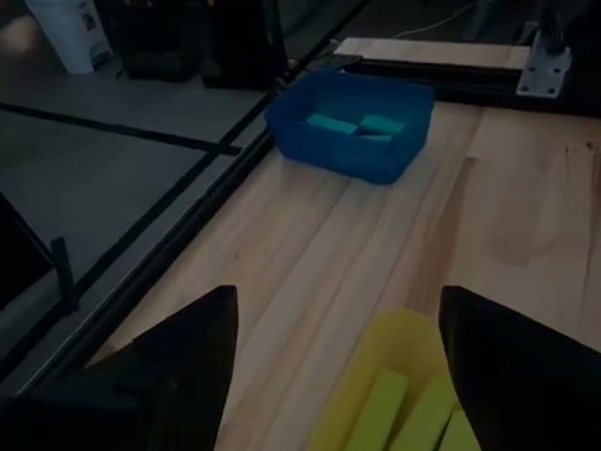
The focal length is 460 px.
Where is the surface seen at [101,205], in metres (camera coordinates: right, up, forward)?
(-0.886, 0.087, 2.022)

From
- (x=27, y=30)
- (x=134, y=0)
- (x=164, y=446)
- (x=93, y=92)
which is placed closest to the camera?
(x=164, y=446)

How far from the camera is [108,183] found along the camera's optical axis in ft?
6.998

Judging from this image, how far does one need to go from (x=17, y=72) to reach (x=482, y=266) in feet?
12.782

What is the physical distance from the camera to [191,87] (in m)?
2.715

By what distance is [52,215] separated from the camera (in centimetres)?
203.5

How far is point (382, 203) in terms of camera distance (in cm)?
51.3

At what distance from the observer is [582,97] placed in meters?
0.560

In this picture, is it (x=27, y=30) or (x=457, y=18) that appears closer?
(x=457, y=18)

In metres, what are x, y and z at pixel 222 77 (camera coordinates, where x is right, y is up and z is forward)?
(-0.445, 0.840, 2.597)

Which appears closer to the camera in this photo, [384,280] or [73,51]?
[384,280]

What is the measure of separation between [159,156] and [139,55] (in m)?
1.012

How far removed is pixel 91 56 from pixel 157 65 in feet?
2.184

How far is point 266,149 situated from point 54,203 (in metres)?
1.839

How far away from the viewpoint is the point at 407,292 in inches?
16.56

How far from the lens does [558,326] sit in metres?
0.372

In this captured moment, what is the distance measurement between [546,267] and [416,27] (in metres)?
2.700

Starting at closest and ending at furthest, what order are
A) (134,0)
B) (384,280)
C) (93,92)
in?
(384,280)
(134,0)
(93,92)

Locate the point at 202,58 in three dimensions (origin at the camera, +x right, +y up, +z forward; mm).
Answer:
(-554, 949, 2584)

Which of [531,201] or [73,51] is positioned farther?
[73,51]

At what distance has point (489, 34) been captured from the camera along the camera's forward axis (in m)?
2.541

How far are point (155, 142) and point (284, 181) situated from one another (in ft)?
6.351

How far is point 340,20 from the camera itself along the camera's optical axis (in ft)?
9.947
